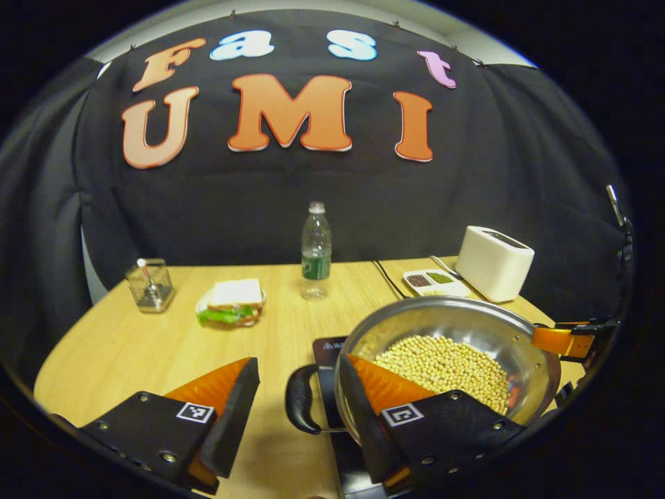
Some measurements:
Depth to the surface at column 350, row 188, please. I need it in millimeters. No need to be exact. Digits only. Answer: 653
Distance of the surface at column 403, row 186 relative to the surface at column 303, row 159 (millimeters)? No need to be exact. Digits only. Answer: 336
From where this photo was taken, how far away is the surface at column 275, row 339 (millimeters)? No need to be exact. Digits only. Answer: 345
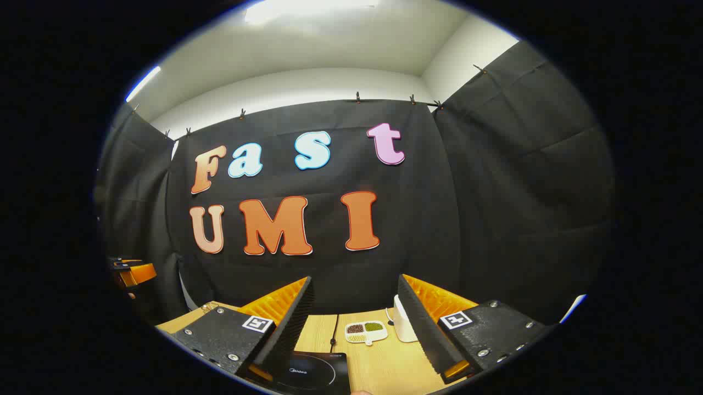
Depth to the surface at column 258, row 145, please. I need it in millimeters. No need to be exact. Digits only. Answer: 803
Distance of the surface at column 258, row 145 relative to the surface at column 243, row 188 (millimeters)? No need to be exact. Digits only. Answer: 274
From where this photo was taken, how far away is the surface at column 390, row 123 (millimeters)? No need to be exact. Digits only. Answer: 941
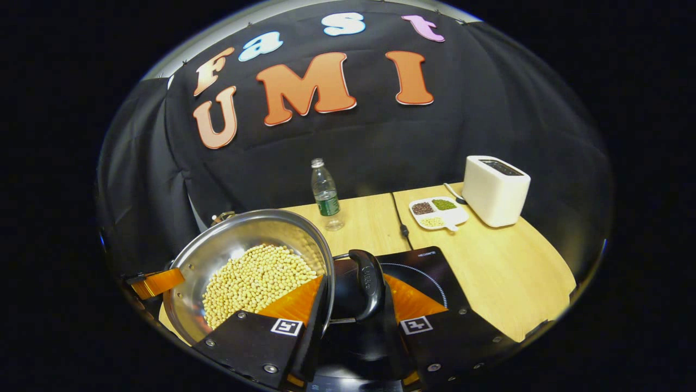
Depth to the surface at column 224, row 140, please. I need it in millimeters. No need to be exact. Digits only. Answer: 504
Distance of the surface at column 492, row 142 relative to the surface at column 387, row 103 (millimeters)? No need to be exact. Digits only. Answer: 541
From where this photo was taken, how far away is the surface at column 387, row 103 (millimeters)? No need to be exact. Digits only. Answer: 497
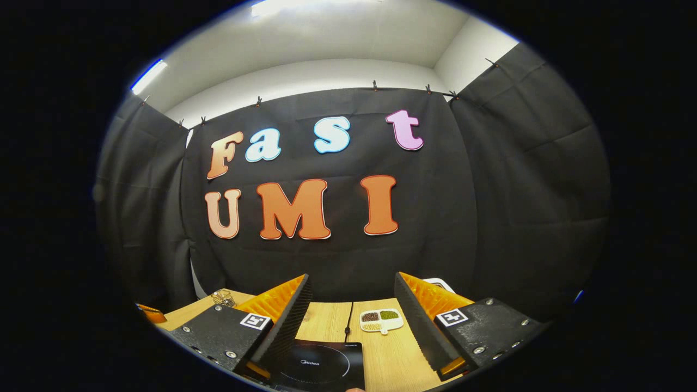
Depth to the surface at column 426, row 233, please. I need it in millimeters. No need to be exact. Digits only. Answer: 764
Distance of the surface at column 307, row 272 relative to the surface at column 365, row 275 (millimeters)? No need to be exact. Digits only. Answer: 270
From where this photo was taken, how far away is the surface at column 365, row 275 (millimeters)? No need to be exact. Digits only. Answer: 741
